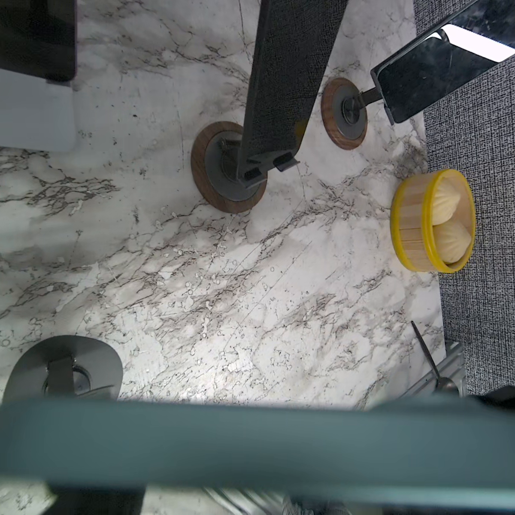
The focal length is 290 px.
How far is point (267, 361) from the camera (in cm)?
35.7
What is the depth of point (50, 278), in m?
0.238
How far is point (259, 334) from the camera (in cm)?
35.0
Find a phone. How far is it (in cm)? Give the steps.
Location: (479, 36)
Endpoints: (436, 24), (470, 80)
Apparent span = sqrt((470 - 436)^2 + (80 - 24)^2) = 66 px
True span ≈ 7.2 cm
Distance from the camera = focal length * true span / apparent span = 290 * 7.2 / 66 = 31.6 cm
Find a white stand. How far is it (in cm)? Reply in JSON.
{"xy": [18, 108], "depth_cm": 22.0}
